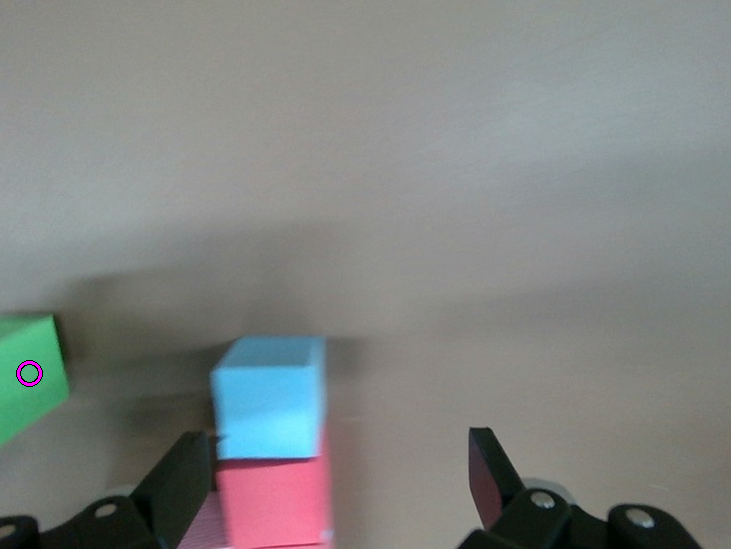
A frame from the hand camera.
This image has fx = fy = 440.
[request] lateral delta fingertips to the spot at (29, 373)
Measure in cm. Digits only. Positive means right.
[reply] -21.3
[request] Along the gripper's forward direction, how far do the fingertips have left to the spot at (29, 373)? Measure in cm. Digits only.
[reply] 12.7
